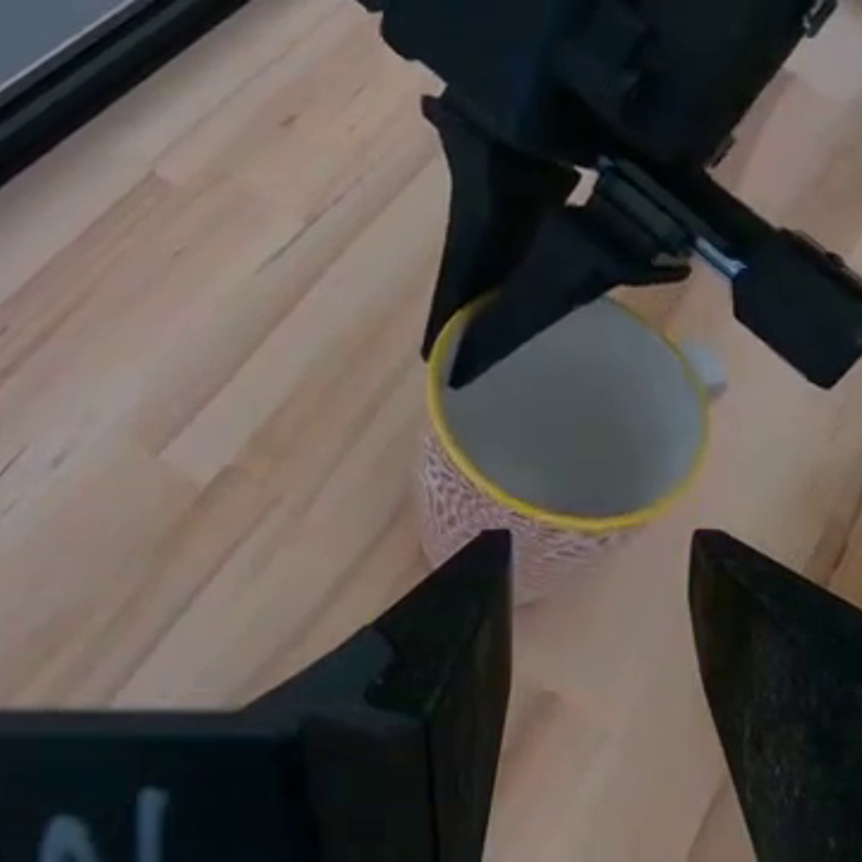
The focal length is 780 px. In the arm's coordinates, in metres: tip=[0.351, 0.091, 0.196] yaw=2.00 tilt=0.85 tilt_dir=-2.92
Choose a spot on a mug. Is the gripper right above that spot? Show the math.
Mug: at (568, 441)
Where the gripper would land: (451, 740)
Offset right in the picture ≈ 0.021 m
Offset up in the picture ≈ 0.077 m
Picture right, in the arm's axes = (cos(yaw), sin(yaw)) = (cos(2.00), sin(2.00)) = (-0.416, 0.909)
Picture up, in the arm's axes = (-sin(yaw), cos(yaw)) = (-0.909, -0.416)
Move = offset right × picture right + offset up × picture up = 0.021 × (-0.416, 0.909) + 0.077 × (-0.909, -0.416) = (-0.079, -0.013) m
Target = tip + move = (0.351, 0.091) + (-0.079, -0.013) = (0.272, 0.078) m
Length of the move = √((-0.079)² + (-0.013)²) = 0.080 m
Lined up (within 0.02 m)? 0.080 ≥ 0.02, so no
